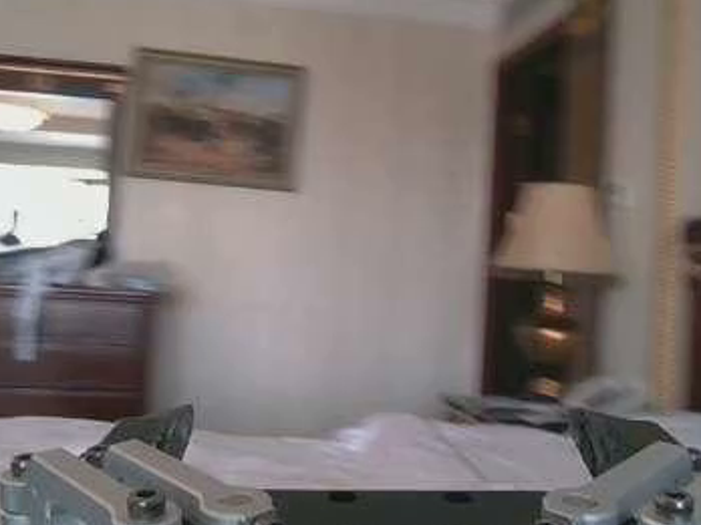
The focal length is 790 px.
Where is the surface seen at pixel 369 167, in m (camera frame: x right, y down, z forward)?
(0.094, -0.468, 3.882)

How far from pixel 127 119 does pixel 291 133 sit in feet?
2.518

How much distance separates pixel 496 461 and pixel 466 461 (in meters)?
0.054

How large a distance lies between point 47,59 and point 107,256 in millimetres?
955

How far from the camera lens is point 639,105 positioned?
261.7 centimetres

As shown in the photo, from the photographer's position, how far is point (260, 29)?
378.8 cm

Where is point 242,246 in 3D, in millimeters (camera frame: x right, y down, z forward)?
(-513, -79, 3757)

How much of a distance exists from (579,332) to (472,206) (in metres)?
1.435

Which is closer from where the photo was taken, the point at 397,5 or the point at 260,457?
the point at 260,457

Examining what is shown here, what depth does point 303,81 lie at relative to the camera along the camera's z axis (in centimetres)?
382.4

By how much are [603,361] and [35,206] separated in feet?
8.211

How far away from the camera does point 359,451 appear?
178.7cm

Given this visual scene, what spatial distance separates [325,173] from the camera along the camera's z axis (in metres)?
3.839

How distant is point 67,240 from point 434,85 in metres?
1.915

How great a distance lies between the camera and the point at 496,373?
12.741 feet

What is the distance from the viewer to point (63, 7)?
142.24 inches

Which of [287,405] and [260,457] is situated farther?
[287,405]

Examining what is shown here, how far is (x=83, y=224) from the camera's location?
3580 millimetres

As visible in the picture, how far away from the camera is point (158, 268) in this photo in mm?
3313

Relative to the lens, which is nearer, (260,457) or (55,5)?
(260,457)

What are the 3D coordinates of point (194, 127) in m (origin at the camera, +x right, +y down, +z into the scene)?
(-0.739, -0.641, 3.715)
